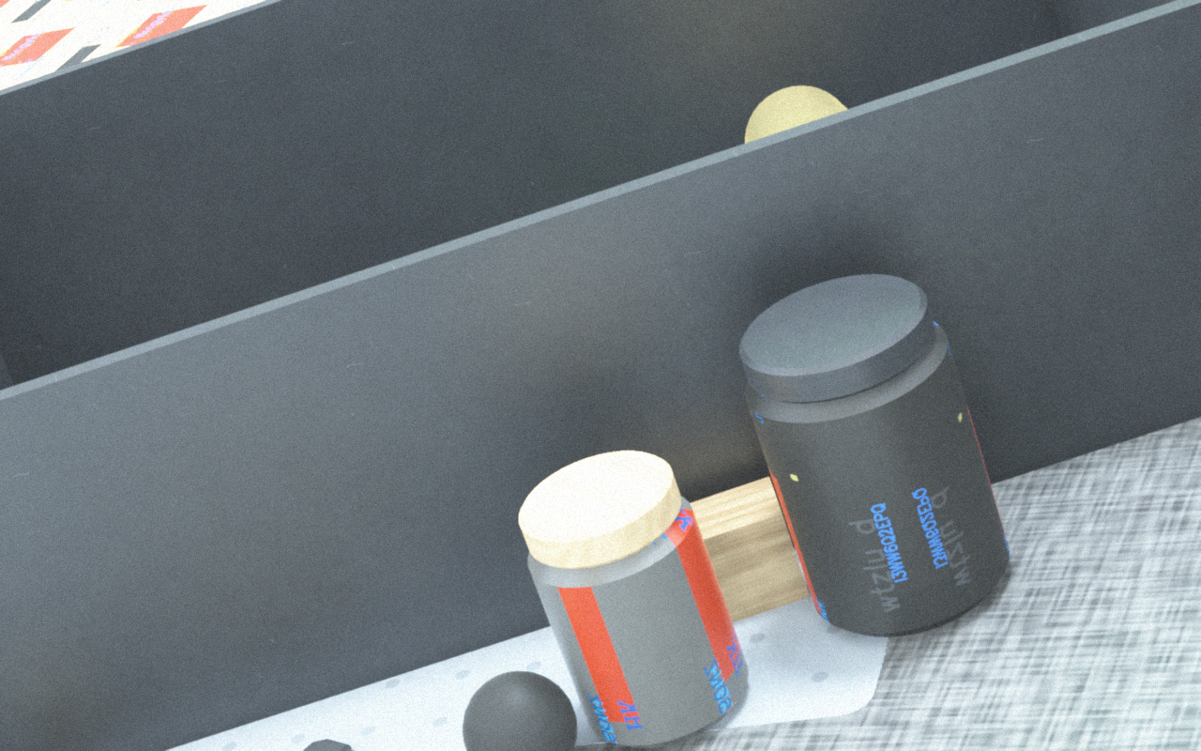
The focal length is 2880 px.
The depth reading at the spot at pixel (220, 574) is 1.148 m.
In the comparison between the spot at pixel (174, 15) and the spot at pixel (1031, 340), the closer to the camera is the spot at pixel (1031, 340).
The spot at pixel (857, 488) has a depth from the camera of 1.048 m.
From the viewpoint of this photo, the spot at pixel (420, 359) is 1.116 m away.
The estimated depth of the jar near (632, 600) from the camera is 1.033 m.
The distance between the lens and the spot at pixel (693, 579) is 1.045 m.
